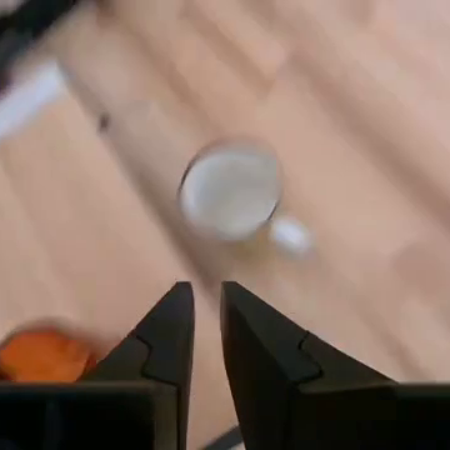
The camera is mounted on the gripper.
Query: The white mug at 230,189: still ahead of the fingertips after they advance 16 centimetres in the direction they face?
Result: Yes.
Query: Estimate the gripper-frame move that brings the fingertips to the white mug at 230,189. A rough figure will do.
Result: Shift 4 centimetres to the right, 4 centimetres down and 26 centimetres forward.
